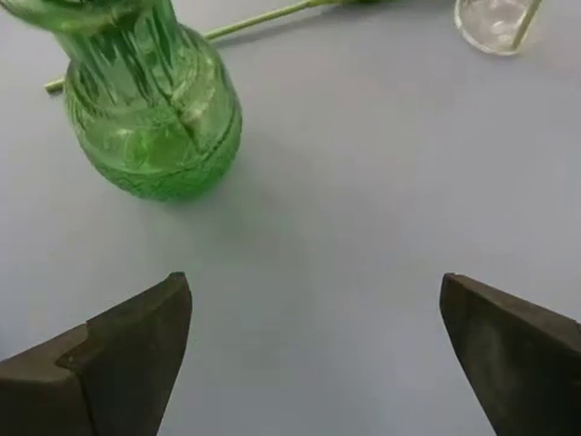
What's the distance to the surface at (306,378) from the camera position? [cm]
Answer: Approx. 20.0 centimeters.
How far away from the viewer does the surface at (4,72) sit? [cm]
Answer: Approx. 23.1 centimeters.
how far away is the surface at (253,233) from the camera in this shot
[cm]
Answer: Approx. 21.8 centimeters.
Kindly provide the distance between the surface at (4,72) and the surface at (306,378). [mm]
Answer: Approx. 250 millimeters.
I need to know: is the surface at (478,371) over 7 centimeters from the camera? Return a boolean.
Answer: True
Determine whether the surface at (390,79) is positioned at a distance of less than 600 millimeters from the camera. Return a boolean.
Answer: True
